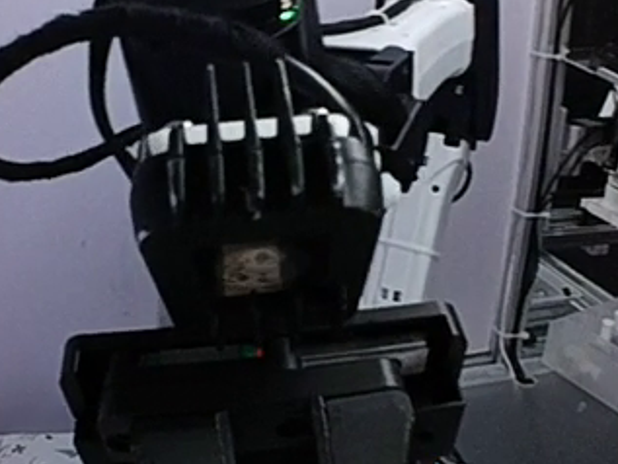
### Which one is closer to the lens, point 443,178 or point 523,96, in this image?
Point 443,178

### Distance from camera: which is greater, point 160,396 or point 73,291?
Point 73,291

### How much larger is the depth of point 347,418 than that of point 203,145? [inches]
~2.1in

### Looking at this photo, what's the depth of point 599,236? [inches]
~48.1in

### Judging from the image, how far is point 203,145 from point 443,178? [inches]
~16.5in

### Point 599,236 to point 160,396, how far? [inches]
~48.6in

